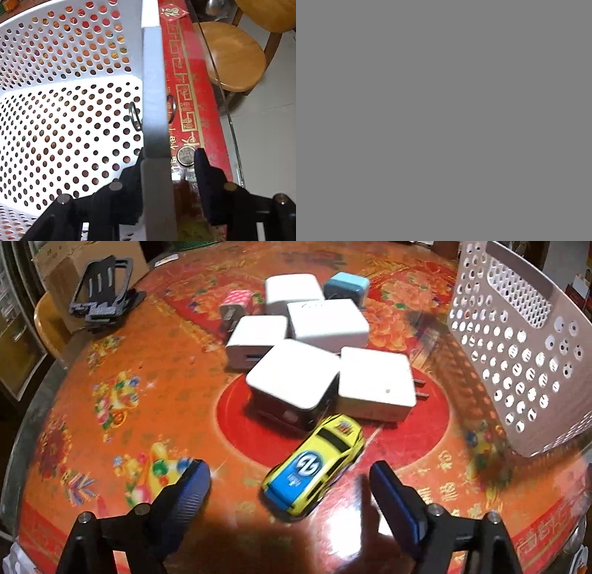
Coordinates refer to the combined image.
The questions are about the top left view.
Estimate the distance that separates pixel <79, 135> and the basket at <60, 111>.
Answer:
0.048 m.
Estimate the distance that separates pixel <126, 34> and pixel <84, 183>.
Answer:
0.162 m.
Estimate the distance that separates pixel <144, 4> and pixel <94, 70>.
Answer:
0.129 m.
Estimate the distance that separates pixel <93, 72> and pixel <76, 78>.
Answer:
0.026 m.
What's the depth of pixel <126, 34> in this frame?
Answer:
0.166 m.
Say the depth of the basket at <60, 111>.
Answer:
0.208 m.
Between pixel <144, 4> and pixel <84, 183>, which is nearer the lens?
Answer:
Pixel <144, 4>.
